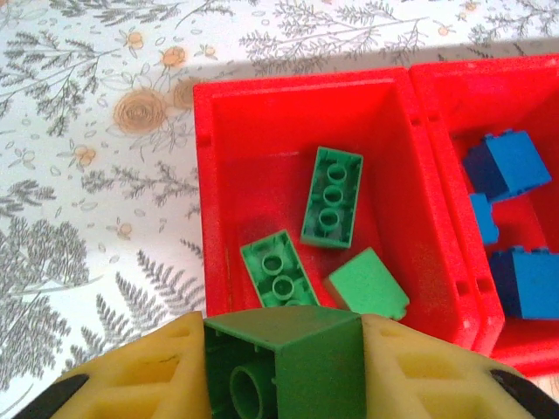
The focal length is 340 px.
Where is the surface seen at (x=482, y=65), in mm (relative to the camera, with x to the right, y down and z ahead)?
(114, -83, 192)

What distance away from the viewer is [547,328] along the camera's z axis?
196mm

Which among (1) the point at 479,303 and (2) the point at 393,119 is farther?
(2) the point at 393,119

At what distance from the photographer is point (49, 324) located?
0.216 m

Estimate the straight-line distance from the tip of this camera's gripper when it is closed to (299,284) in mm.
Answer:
117

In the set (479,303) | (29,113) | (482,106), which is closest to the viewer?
(479,303)

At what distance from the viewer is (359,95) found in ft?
0.636

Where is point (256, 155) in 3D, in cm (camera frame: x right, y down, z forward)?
(-1.9, -3.9, 24.7)

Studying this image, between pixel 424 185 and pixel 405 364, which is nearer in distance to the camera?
pixel 405 364

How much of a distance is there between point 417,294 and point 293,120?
125 millimetres

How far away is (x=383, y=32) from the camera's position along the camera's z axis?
29.6cm

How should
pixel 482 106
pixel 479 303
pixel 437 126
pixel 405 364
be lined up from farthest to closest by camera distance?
pixel 482 106 > pixel 437 126 > pixel 479 303 > pixel 405 364

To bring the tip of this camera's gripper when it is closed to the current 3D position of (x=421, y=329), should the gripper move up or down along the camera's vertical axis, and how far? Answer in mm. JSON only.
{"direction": "down", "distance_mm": 32}

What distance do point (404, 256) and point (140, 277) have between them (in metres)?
0.170

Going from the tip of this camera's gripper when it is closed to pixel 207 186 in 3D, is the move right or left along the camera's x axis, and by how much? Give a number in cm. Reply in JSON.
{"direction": "left", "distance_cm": 3.8}

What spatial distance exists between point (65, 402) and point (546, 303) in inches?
9.47

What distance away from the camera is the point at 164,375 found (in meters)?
0.073

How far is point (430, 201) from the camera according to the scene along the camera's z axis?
16.7 cm

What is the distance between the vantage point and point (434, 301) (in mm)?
171

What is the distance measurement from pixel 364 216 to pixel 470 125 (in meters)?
0.107

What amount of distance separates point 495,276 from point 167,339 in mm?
217

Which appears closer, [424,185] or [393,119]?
[424,185]

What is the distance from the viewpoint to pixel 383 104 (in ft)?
0.658

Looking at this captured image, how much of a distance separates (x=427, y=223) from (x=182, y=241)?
0.515 ft

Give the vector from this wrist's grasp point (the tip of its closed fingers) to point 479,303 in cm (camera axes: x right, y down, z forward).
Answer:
(8.7, 0.8, 5.9)

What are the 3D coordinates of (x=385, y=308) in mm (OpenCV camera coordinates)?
(59, 57, 195)

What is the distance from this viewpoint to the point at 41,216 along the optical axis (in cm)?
23.6
